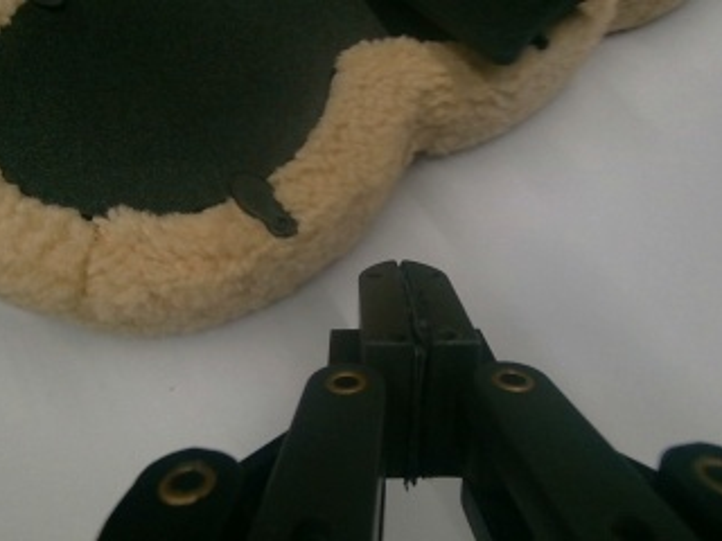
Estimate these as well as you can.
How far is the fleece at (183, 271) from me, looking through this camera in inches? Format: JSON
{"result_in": 4.0}
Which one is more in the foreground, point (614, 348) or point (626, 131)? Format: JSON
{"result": "point (614, 348)"}
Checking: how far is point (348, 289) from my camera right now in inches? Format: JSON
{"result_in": 5.2}
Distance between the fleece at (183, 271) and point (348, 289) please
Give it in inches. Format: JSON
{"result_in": 1.8}
